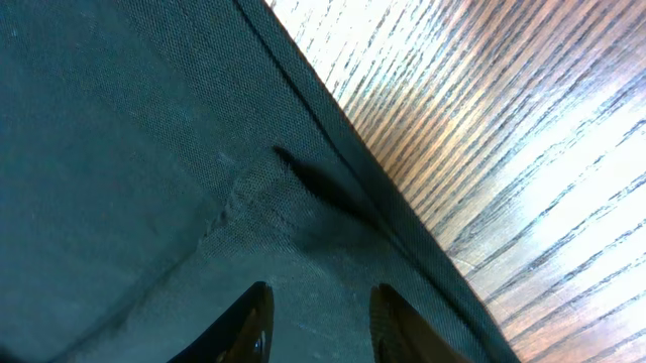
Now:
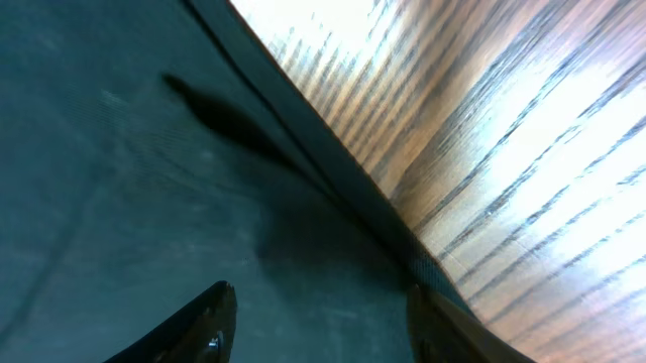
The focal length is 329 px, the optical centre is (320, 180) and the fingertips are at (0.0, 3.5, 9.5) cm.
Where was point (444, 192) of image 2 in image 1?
[493, 249]
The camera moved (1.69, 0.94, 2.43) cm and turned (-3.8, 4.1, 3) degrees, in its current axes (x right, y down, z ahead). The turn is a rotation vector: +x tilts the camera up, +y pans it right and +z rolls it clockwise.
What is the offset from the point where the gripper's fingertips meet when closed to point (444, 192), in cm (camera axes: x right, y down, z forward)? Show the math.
Match in image 1: (493, 249)
Lens distortion: small
Corrected for the turn = (493, 249) rotated by (3.8, -4.1, -3) degrees = (465, 216)
Disparity in y = 216 - 192 = 24 px
Pixels from centre = 216 - 180 = 36 px
Depth = (focal length * move down - pixels from centre * move ahead) / disparity = (329 * 0.94 - 36 * 2.43) / 24 = (309.26 - 87.48) / 24 = 221.78 / 24 = 9.2 cm
Right of the camera = (x - centre x) * depth / focal length = (444 - 320) * 9.2 / 329 = 3.5 cm
Down from the camera = (y - centre y) * depth / focal length = (192 - 180) * 9.2 / 329 = 0.3 cm
Offset = (right, down, depth) - fingertips = (3.5, 0.3, 9.2) - (0.0, 3.5, 9.5) = (3.5, -3.2, -0.3) cm
Is that point where the fingertips would close? no
